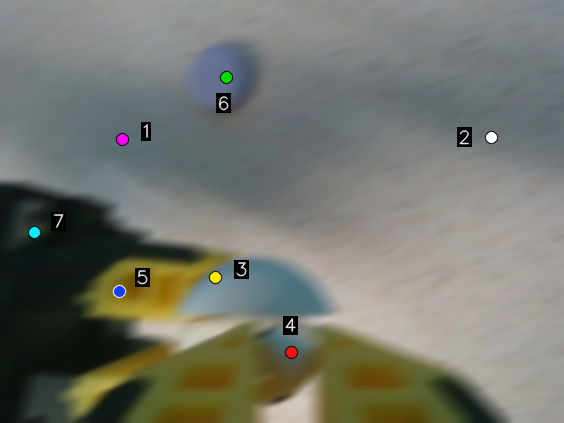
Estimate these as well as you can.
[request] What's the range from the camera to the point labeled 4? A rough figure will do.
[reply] Around 8cm.
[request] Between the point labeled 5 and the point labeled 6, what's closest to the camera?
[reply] The point labeled 5, it seems.
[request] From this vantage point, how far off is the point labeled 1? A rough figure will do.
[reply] About 32cm from the camera.
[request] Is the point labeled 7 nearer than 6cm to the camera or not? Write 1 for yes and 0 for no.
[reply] 0
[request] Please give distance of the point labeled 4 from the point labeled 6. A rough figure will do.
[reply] Just about 23cm.
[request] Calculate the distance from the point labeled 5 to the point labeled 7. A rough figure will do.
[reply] Around 4cm, point to point.
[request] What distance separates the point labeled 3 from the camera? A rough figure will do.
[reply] The point labeled 3 sits about 10cm away.
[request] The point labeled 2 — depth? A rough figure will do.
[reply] Maybe 22cm.
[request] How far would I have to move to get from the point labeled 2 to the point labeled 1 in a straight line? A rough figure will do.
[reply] Roughly 30cm.
